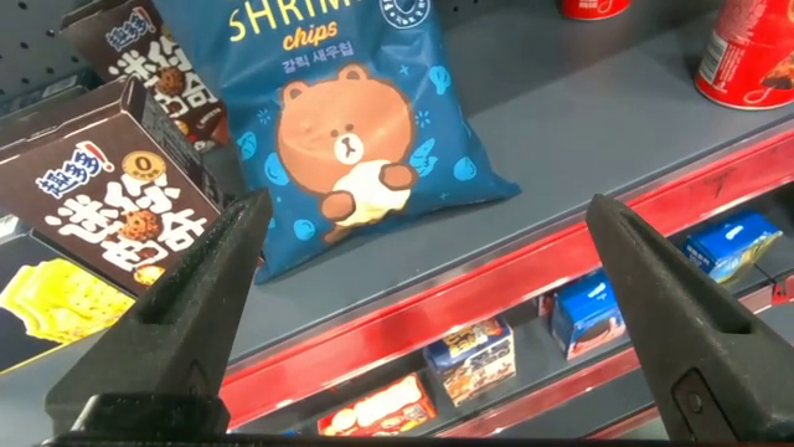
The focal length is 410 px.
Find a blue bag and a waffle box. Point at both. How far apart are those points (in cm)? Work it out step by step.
Blue bag: pixel (324, 70), depth ≈ 25.0 cm
Waffle box: pixel (112, 188), depth ≈ 22.9 cm
Difference in the image plane ≈ 13.9 cm
Depth difference = 25.0 - 22.9 = 2.1 cm
Total distance = sqrt(difference in the image plane^2 + depth difference^2) = sqrt(13.9^2 + 2.1^2) = 14.1 cm
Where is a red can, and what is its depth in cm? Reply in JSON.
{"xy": [746, 73], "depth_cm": 29.2}
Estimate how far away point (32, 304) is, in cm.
28.5
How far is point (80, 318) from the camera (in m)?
0.310
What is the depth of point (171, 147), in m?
0.239
